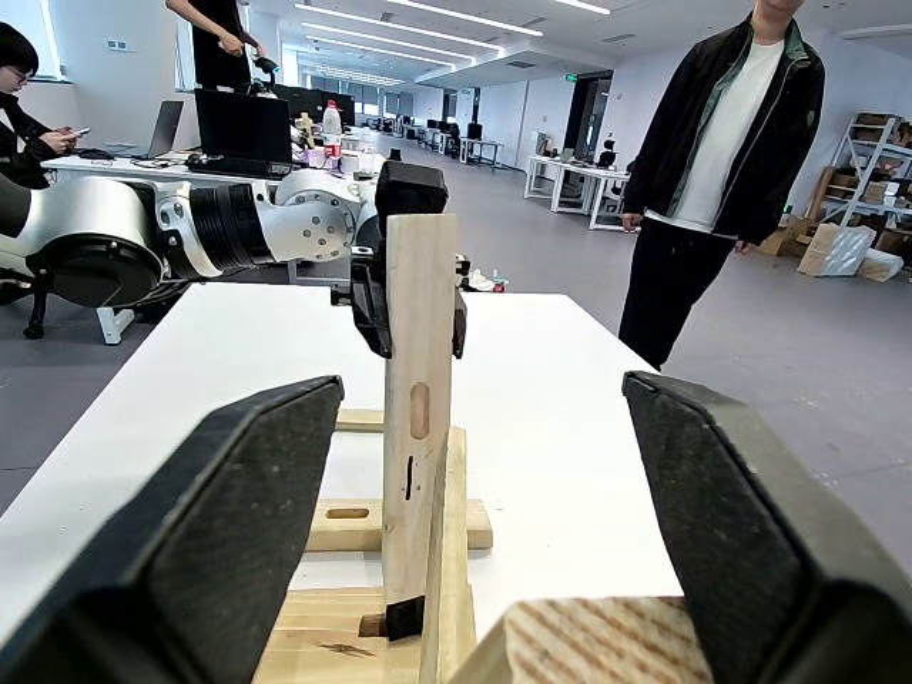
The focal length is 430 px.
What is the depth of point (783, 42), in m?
1.041
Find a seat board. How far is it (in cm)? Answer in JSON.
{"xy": [349, 627], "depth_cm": 25.3}
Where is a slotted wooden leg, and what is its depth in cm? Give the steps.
Position in the image: (421, 429)
Opposite edges: (416, 633), (423, 216)
Apparent size = √((423 − 416)² + (633 − 216)²) = 417 px
Real size ≈ 23.8 cm
Distance = focal length × real size / apparent size = 430 × 23.8 / 417 = 24.5 cm
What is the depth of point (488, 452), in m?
0.440
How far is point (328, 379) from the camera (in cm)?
9.4
